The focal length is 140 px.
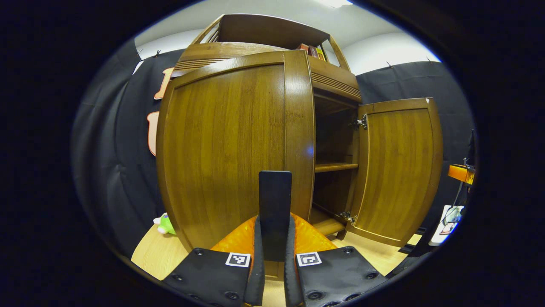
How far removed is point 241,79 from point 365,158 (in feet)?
1.326

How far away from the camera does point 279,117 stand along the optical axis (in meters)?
0.169

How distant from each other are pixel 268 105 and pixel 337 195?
484 mm

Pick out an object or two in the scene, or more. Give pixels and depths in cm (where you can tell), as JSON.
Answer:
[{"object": "wooden shoe cabinet", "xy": [331, 76], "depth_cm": 30.7}, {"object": "green toy", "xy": [166, 224]}]

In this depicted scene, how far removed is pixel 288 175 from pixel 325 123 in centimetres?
50.9

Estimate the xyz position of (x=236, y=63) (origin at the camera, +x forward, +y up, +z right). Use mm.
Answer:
(164, 165, -56)

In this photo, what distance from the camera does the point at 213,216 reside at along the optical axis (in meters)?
0.194

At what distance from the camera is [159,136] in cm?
19.3

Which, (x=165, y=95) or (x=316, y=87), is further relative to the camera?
(x=316, y=87)

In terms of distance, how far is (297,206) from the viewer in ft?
0.526

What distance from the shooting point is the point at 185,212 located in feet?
0.663

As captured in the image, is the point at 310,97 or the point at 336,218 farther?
the point at 336,218

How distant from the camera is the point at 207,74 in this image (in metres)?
0.175

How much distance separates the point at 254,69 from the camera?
0.164 metres

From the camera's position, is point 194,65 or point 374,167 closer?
point 194,65

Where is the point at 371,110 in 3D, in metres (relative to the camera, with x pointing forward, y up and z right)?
(0.312, 0.153, 0.303)

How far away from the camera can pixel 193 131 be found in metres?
0.191

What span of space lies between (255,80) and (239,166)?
0.463ft
